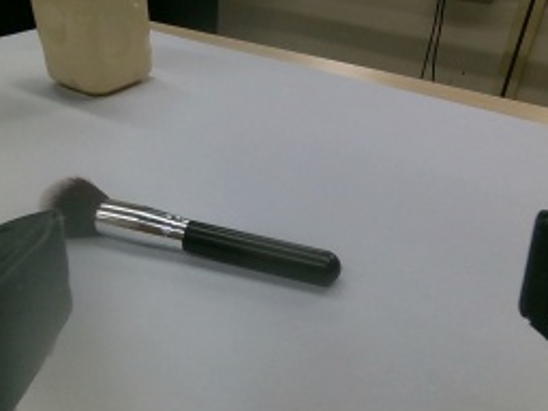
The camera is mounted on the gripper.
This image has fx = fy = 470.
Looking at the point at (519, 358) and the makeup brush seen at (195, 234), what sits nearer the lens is the point at (519, 358).
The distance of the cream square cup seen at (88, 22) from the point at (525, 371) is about 0.385 meters.
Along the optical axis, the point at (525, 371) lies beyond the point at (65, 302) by 0.115 meters.
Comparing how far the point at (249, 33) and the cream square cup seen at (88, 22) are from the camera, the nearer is the cream square cup seen at (88, 22).
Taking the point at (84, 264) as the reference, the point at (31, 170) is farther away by 0.073 meters.
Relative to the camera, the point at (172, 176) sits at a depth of 0.310 meters.
